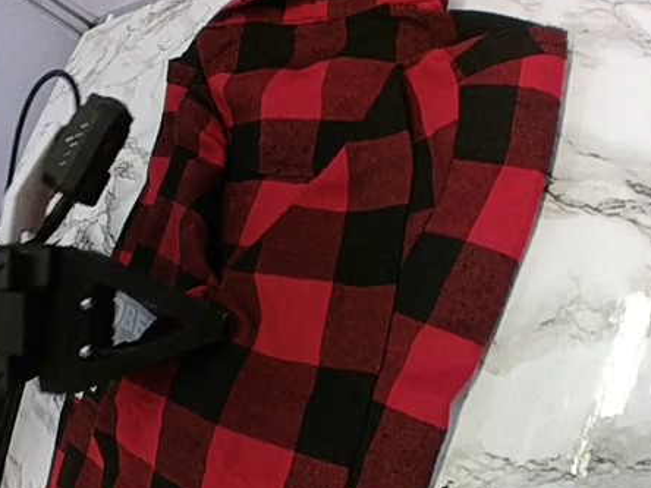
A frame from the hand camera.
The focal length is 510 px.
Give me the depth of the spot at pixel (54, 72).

463mm.

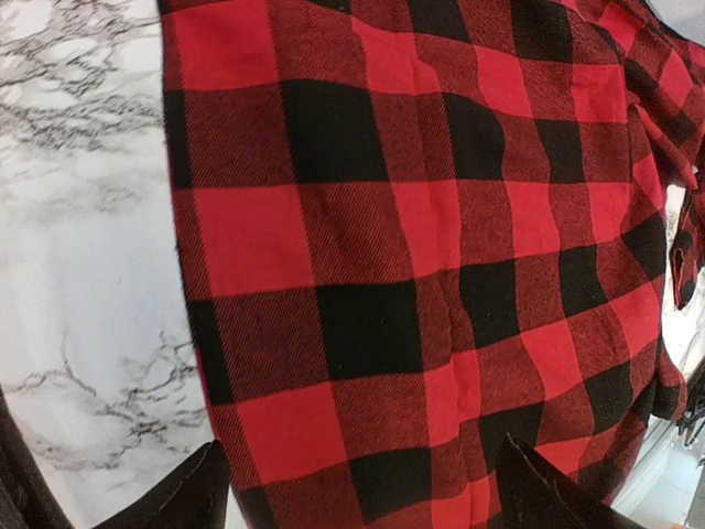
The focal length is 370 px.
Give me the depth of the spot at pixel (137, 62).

111mm.

